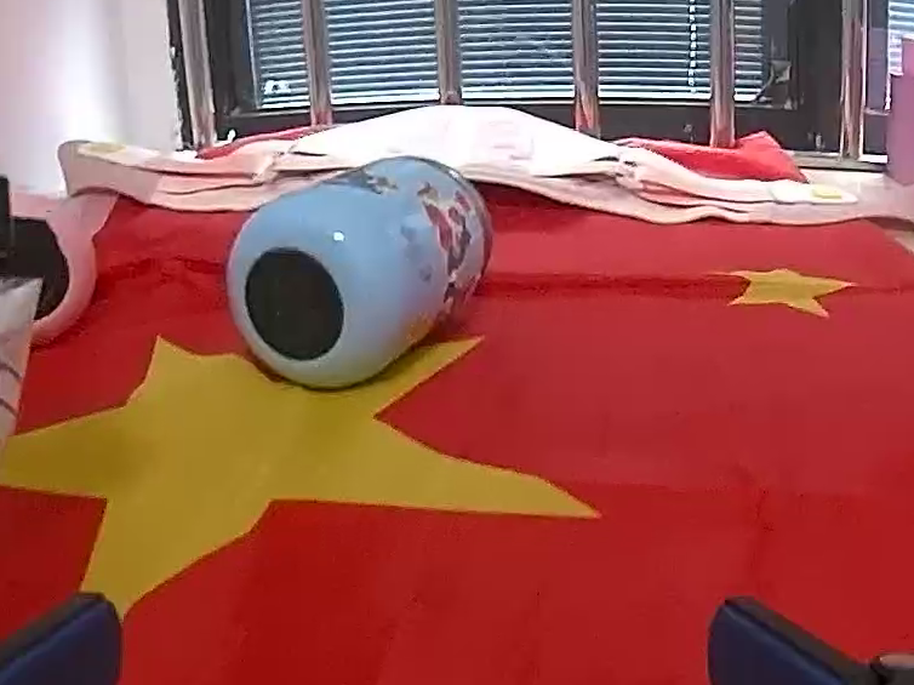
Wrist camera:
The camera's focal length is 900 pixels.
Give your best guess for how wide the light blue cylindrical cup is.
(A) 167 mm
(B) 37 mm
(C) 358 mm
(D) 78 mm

D

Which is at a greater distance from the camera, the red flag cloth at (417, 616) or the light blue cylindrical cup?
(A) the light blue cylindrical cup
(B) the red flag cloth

A

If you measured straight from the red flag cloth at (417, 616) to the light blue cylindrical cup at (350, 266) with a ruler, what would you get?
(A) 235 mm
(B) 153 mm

B

